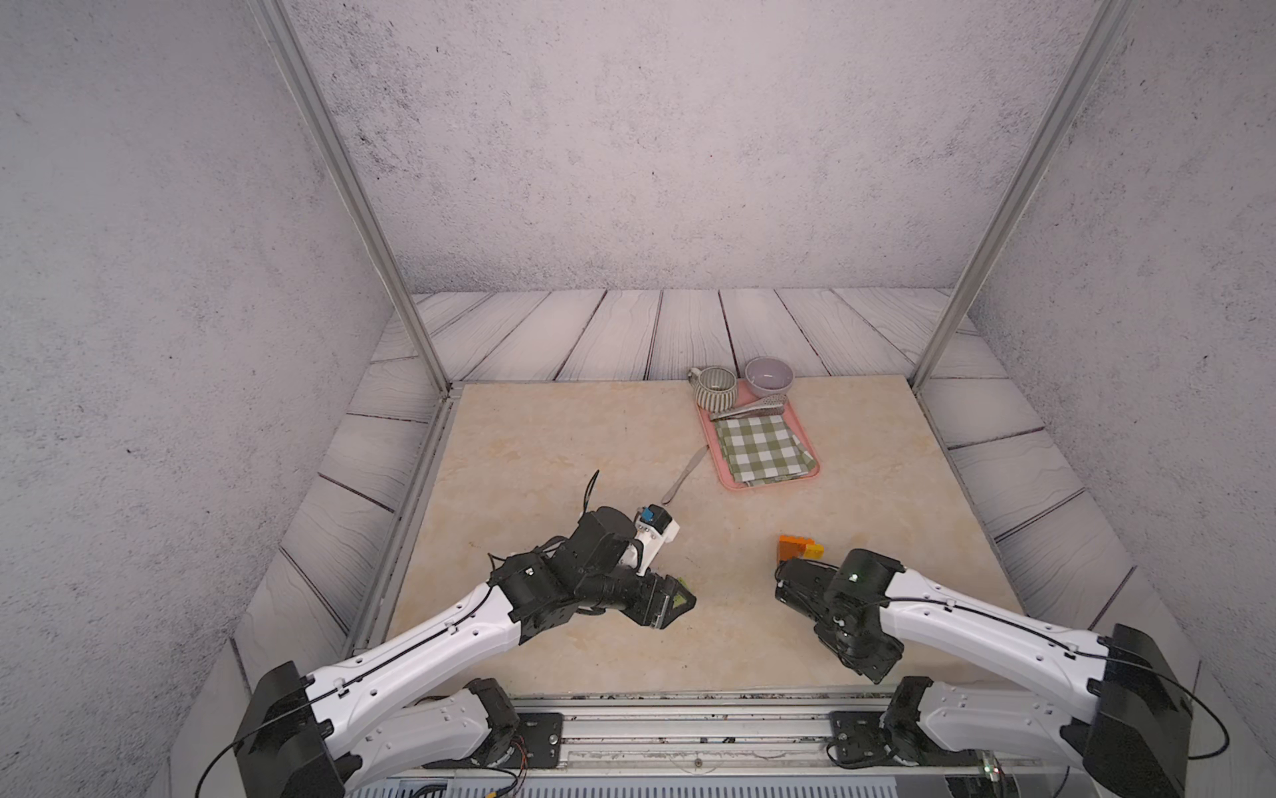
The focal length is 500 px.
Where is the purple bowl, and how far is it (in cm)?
(766, 377), 120.5 cm
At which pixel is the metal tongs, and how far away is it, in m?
(762, 407), 1.126 m
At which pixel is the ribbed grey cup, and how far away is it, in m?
(716, 388), 1.129 m
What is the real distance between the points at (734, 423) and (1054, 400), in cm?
57.2
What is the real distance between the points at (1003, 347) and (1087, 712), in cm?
74.9
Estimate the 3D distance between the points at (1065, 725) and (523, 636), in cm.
53.6
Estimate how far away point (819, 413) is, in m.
1.176
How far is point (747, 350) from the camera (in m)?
1.208
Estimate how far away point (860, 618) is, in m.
0.554
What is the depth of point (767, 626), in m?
0.861
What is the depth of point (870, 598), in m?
0.539
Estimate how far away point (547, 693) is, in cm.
79.4
